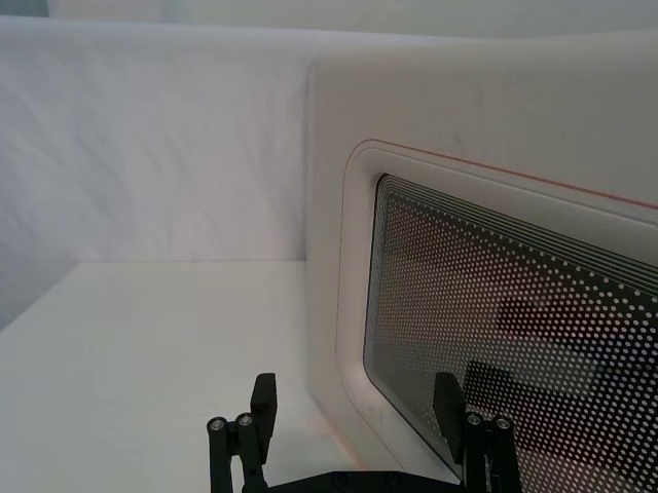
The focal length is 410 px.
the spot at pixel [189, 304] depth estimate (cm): 47
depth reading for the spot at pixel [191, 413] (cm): 32
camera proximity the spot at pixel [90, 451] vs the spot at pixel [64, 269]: spot at pixel [90, 451]
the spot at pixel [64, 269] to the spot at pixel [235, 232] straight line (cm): 24
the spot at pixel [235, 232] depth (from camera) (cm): 56
